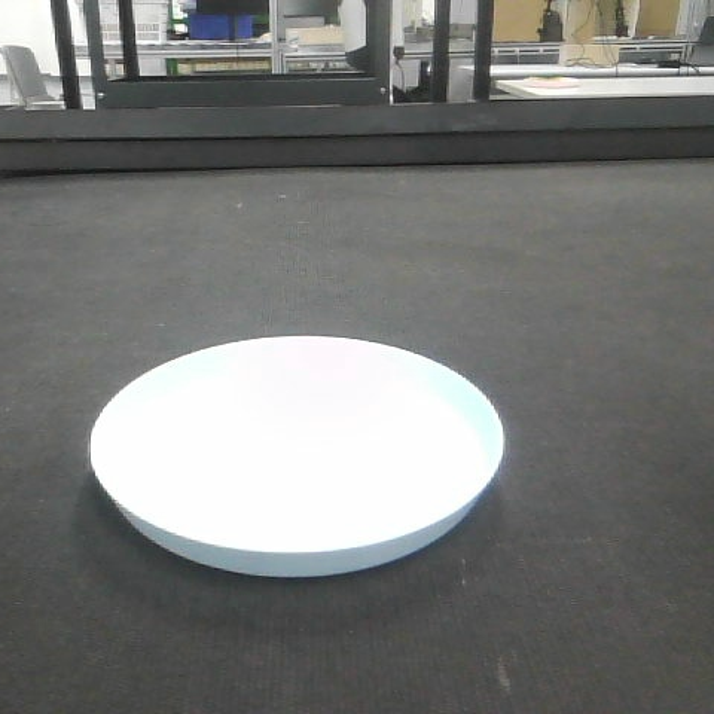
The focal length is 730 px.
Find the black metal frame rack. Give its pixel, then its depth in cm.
(133, 89), 175.2 cm
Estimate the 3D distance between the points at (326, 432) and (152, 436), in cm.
8.5
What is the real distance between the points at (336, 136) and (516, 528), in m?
0.789
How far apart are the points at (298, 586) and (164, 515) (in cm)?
7.1
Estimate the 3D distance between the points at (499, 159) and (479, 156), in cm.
2.9
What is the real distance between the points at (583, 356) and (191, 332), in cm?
25.1
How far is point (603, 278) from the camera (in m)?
0.582
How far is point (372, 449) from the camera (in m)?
0.344
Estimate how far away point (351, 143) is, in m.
0.993
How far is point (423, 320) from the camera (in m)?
0.510
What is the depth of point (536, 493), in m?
0.318
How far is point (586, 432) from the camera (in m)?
0.367
